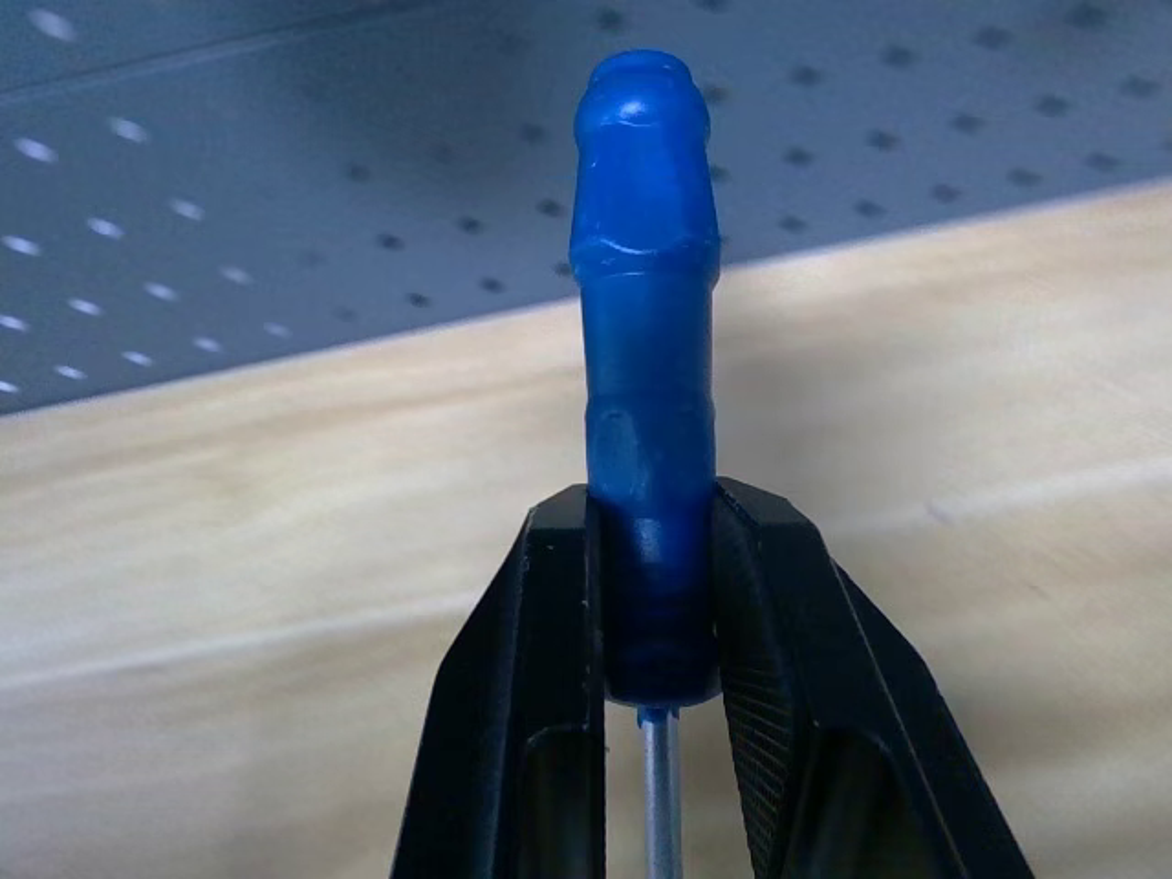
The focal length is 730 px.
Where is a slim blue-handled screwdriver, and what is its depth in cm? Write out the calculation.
Pixel: (645, 238)
Edges: (588, 465), (713, 465)
Apparent size = 713 - 588 = 125 px
Physical size ≈ 1.6 cm
Depth = focal length * physical size / apparent size = 730 * 1.6 / 125 = 9.3 cm
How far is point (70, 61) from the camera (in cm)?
16.6
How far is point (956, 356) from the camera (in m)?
0.206
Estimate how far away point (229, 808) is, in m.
0.171
